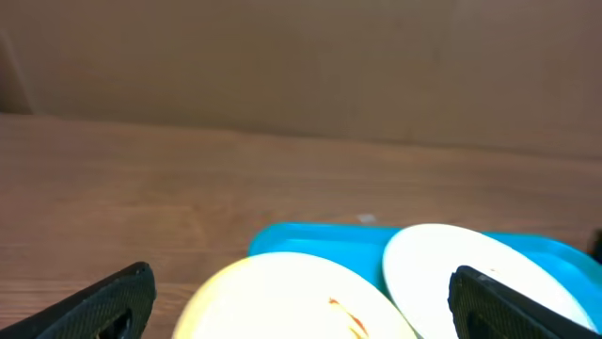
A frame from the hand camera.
Q: Figure out the distance from the fingertips to the back white plate at pixel (441, 264).
A: 30.9 cm
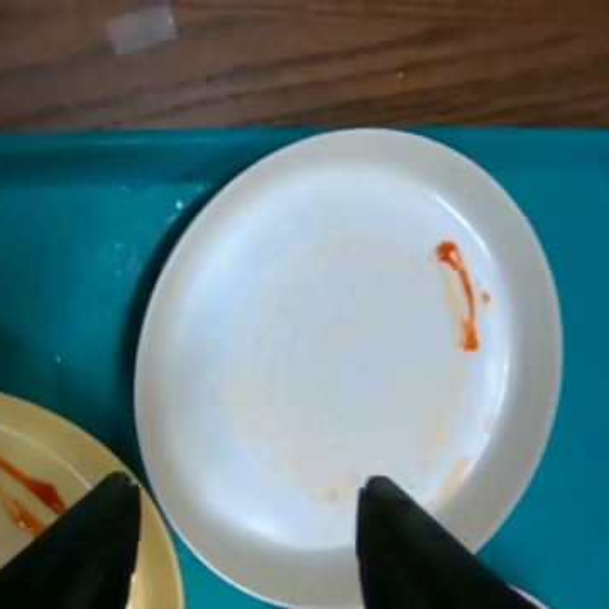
Q: Figure out the distance from the fingertips to the white plate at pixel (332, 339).
A: 13.9 cm
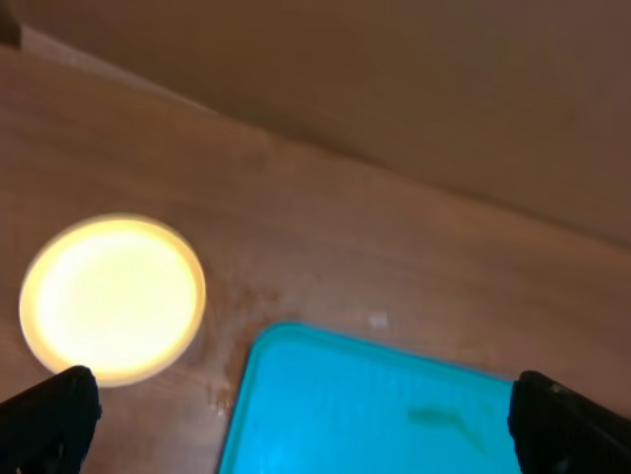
Q: Figure out the distance from the fingertips to the round pale yellow-green plate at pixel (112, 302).
A: 43.4 cm
